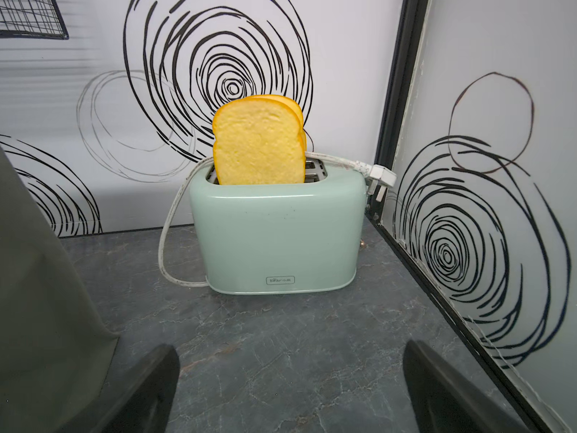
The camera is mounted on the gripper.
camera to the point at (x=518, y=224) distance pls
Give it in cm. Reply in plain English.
Roughly 28.0 centimeters.

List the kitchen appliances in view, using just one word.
Toaster

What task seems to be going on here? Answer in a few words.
Loading or unloading bread in a toaster

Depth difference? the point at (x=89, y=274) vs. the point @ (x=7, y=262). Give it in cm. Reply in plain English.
Just about 21.8 centimeters.

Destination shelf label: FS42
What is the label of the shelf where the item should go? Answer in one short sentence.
The item should go to the shelf labelled FS42.

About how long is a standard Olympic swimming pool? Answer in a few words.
About 50 metres

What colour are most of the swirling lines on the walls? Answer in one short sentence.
Most of the swirling lines are black.

